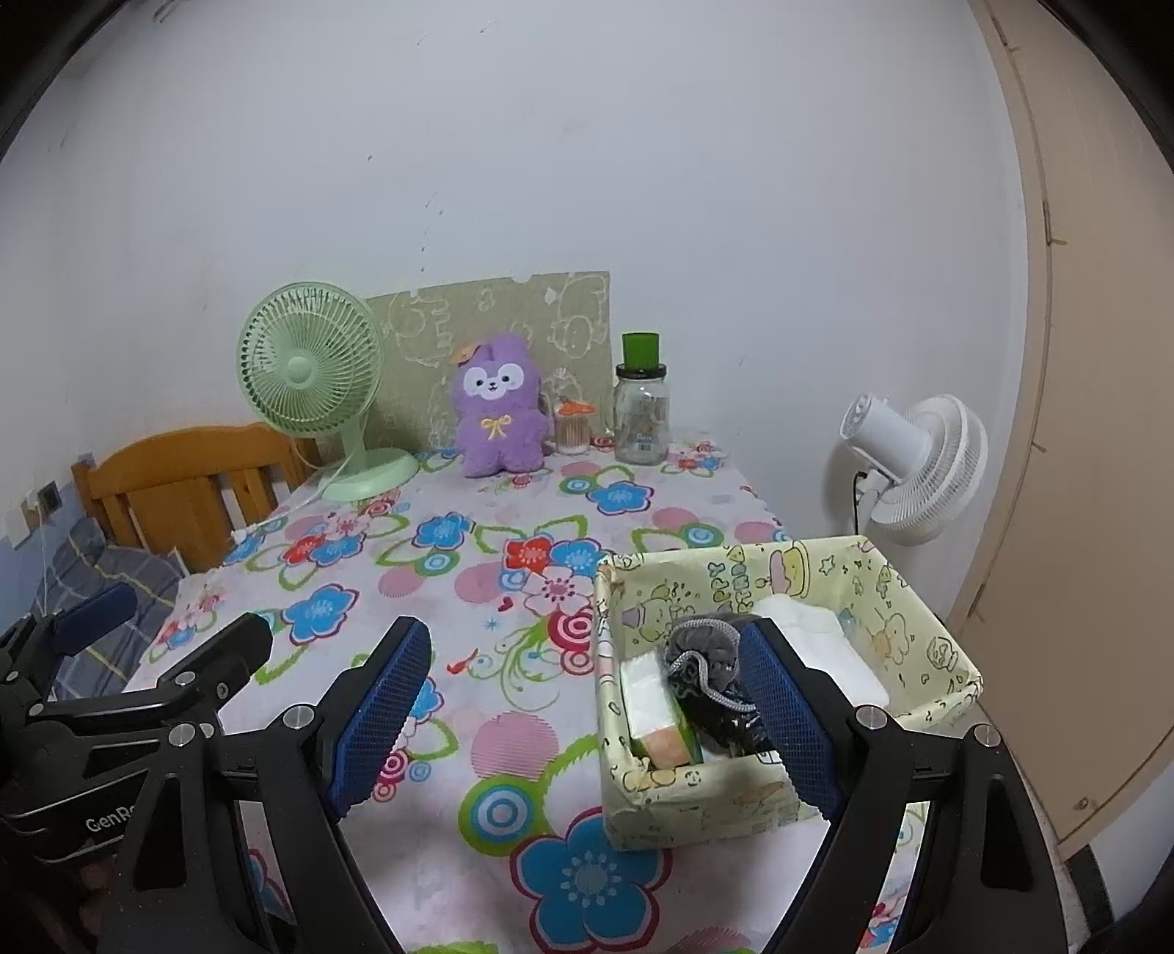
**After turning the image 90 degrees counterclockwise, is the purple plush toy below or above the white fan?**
below

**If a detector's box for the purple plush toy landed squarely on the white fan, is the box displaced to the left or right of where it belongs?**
right

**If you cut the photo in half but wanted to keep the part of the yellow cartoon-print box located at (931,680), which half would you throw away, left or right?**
left

